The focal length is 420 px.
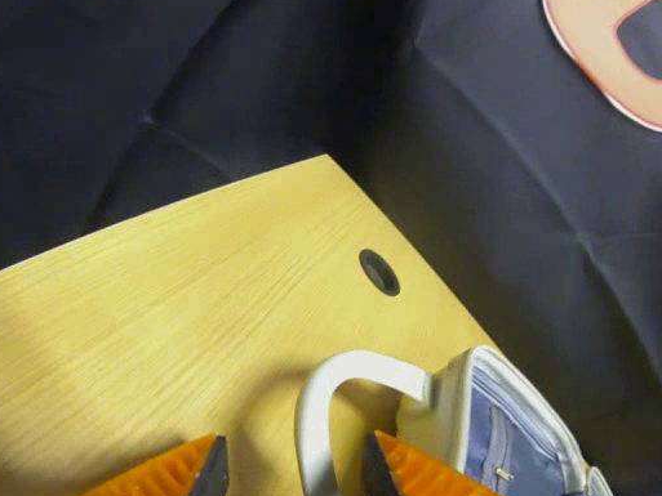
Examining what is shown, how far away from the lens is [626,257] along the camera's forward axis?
0.405m

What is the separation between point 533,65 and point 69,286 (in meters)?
0.465

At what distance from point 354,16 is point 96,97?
296 mm

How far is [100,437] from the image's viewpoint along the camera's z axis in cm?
10.0

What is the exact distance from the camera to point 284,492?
0.447ft

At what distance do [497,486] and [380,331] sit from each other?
146 mm

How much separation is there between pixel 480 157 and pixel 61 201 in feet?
1.674

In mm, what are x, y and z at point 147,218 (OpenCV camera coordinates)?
(-86, -17, 180)

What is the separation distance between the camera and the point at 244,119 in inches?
18.10

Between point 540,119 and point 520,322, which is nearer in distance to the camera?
point 540,119

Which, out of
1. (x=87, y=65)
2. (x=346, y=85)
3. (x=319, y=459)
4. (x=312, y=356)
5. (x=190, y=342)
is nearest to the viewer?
(x=319, y=459)

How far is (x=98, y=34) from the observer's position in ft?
0.969

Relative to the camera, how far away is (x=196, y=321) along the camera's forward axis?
0.541 feet

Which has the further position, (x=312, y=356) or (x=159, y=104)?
(x=159, y=104)

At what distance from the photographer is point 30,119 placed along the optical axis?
0.329 m

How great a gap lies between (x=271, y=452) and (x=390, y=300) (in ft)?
0.665

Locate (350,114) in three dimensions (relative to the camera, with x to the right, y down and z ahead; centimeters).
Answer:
(2.3, -17.4, 44.4)

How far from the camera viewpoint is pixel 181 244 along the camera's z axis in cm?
18.7

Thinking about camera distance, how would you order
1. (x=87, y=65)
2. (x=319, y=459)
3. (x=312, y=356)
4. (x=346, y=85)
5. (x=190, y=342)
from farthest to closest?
(x=346, y=85)
(x=87, y=65)
(x=312, y=356)
(x=190, y=342)
(x=319, y=459)

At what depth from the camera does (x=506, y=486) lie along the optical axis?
0.625ft

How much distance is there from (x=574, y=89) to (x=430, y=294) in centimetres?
30.9

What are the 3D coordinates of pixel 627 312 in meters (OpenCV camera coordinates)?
(0.387, 0.088, 0.423)

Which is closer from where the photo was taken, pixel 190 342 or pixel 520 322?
pixel 190 342
